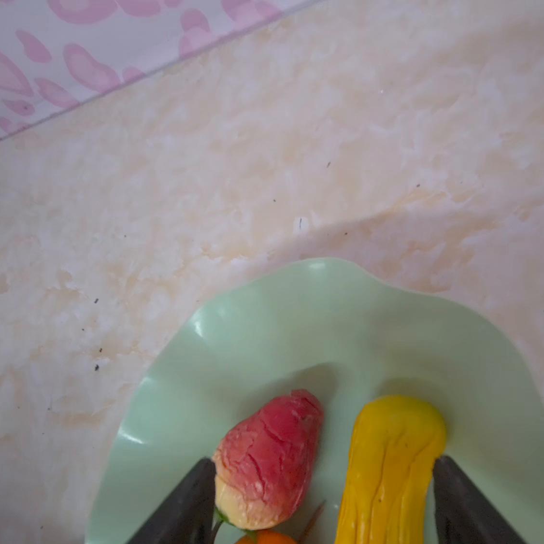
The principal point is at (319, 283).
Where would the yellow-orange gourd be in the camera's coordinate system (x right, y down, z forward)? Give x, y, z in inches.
1.4, 2.3, 5.6

